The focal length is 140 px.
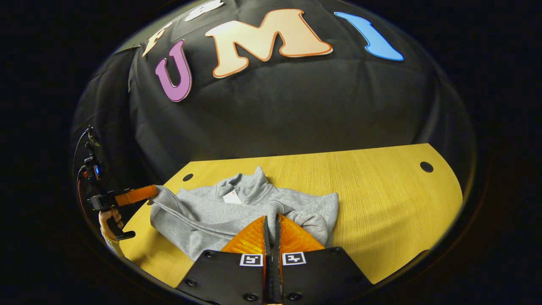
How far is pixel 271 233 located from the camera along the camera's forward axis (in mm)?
103

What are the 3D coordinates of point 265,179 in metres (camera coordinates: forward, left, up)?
(0.335, 0.015, -0.066)

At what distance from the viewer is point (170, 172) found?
75.1 cm

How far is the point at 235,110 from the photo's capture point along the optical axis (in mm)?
417

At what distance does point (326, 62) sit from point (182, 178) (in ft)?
2.389

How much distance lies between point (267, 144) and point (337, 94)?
29.2 centimetres

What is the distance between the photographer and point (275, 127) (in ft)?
1.383

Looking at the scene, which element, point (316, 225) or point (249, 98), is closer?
point (316, 225)

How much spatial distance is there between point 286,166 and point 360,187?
0.233 metres

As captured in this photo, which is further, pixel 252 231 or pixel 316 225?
pixel 316 225

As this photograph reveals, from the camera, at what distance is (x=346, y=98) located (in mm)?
305

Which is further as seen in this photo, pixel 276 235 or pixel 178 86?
pixel 178 86

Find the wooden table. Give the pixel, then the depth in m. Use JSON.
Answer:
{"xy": [381, 190], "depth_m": 0.216}

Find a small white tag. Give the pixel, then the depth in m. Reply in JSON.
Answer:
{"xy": [231, 197], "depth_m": 0.323}

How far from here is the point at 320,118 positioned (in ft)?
1.193

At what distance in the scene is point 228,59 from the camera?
0.304m

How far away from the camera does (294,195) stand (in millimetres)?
284

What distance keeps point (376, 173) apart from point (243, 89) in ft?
1.519

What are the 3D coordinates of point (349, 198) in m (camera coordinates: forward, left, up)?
(0.237, -0.161, -0.098)
